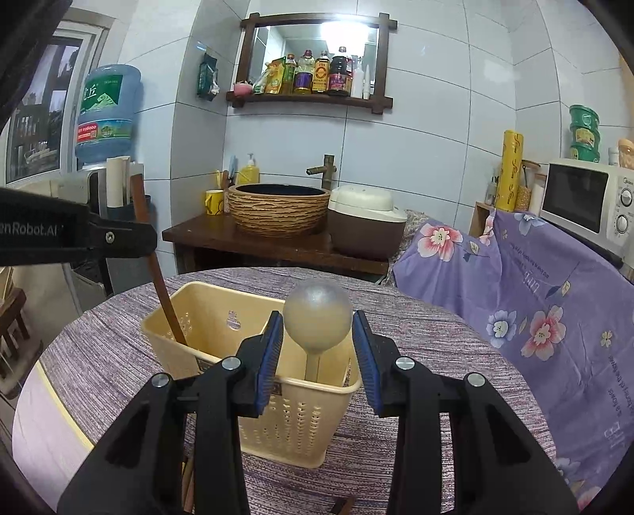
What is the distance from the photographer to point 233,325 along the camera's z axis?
0.615 ft

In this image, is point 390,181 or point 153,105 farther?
point 390,181

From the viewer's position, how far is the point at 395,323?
39.9 centimetres

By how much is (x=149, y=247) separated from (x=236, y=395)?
0.092m

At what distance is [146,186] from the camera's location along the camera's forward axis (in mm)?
767

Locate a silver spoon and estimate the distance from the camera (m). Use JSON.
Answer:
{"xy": [318, 319], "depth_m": 0.117}

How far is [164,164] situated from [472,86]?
1.406 m

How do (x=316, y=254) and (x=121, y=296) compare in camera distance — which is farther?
(x=316, y=254)

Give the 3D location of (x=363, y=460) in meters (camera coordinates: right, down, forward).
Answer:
(0.045, 0.204, 0.176)

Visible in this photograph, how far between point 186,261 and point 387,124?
1006 mm

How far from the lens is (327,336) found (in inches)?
4.57

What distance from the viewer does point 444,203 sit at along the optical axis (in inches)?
40.44

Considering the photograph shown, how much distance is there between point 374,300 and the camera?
0.468 m

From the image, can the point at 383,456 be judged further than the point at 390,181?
No

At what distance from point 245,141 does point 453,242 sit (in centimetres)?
99.2

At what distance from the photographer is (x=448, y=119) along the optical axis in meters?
0.878

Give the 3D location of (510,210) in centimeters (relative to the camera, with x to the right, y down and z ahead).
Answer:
(80.4, -19.1, 76.7)

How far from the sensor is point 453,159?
944 mm
